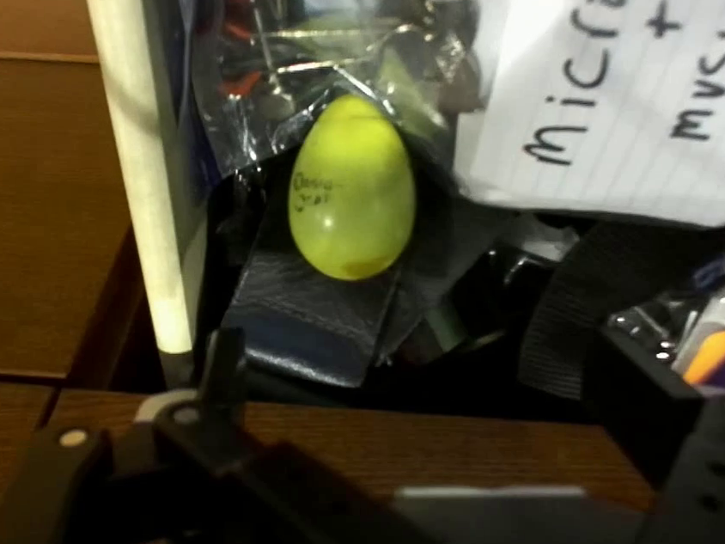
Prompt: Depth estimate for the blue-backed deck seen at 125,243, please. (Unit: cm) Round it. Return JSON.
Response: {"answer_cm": null}

